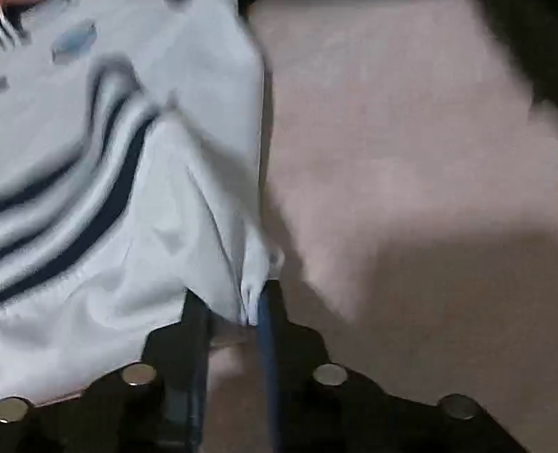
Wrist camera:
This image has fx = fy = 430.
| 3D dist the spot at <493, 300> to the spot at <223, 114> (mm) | 147 |
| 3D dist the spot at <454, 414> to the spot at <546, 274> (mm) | 77 |
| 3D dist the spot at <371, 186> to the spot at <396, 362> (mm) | 75 |
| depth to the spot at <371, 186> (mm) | 170 |
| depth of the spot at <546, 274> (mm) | 122 |
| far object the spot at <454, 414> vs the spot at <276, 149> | spot at <276, 149> |
